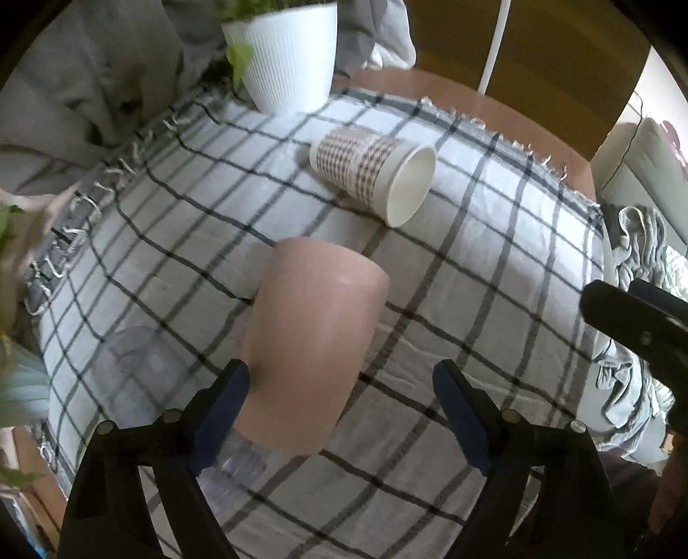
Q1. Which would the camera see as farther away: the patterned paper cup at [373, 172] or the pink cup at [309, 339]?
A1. the patterned paper cup

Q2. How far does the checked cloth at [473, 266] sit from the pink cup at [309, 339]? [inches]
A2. 6 in

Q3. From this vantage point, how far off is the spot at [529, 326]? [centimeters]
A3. 18 cm

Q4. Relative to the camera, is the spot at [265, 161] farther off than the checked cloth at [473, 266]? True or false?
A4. true

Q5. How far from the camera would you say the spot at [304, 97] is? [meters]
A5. 0.27 m

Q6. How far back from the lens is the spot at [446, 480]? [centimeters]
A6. 14 cm

